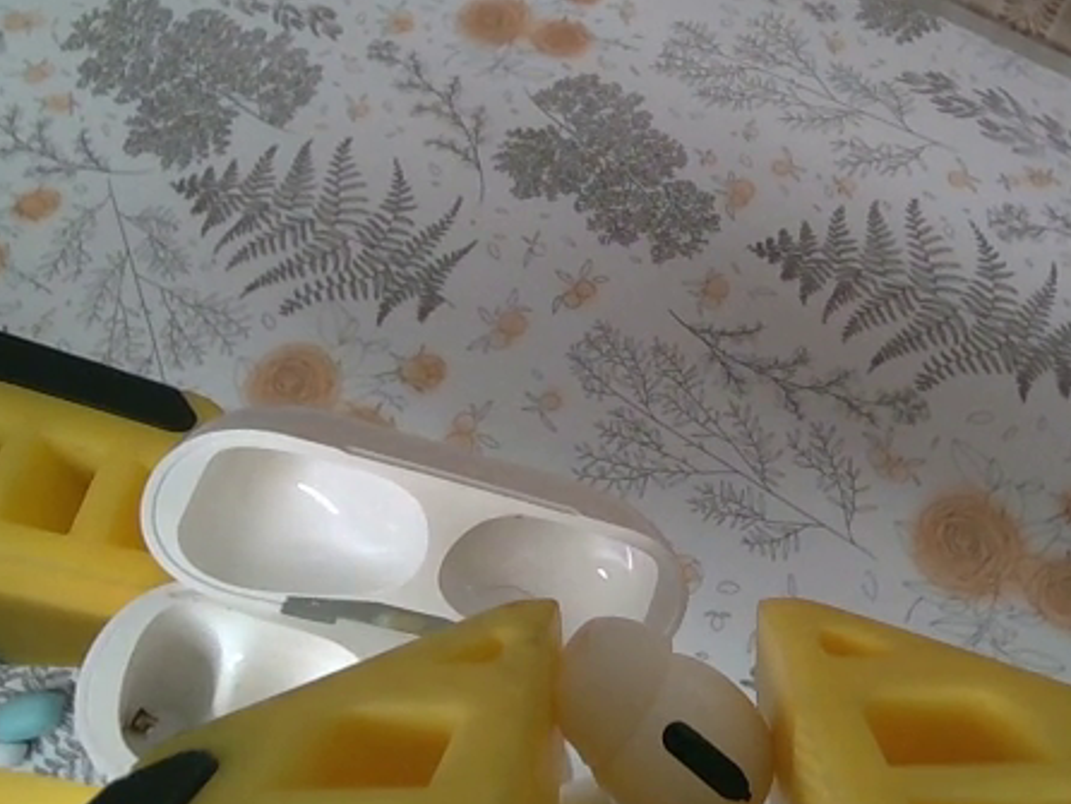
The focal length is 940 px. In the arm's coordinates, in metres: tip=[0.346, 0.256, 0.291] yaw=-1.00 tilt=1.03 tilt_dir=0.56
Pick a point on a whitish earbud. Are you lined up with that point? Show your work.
Whitish earbud: pixel (668, 733)
Spot straight below the gripper: (662, 644)
Error right in the picture ≈ 0.000 m
Error up in the picture ≈ -0.009 m
Picture right, in the arm's axes = (cos(yaw), sin(yaw)) = (cos(-1.00), sin(-1.00)) = (0.540, -0.841)
Picture up, in the arm's axes = (-sin(yaw), cos(yaw)) = (0.841, 0.540)
Move = error right × picture right + error up × picture up = 0.000 × (0.540, -0.841) + (-0.009) × (0.841, 0.540) = (-0.008, -0.005) m
Goal = tip + move = (0.346, 0.256) + (-0.008, -0.005) = (0.338, 0.251) m
Length of the move = √((-0.008)² + (-0.005)²) = 0.009 m
Lined up (within 0.02 m)? 0.009 < 0.02, so yes
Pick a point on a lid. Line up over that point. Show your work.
Lid: pixel (277, 510)
Spot straight below the gripper: (662, 644)
Error right in the picture ≈ -0.040 m
Error up in the picture ≈ 0.014 m
Picture right, in the arm's axes = (cos(yaw), sin(yaw)) = (cos(-1.00), sin(-1.00)) = (0.540, -0.841)
Picture up, in the arm's axes = (-sin(yaw), cos(yaw)) = (0.841, 0.540)
Move = error right × picture right + error up × picture up = -0.040 × (0.540, -0.841) + 0.014 × (0.841, 0.540) = (-0.010, 0.041) m
Goal = tip + move = (0.346, 0.256) + (-0.010, 0.041) = (0.336, 0.297) m
Length of the move = √((-0.010)² + 0.041²) = 0.042 m
Lined up to begin with (within 0.02 m)? 0.042 ≥ 0.02, so no
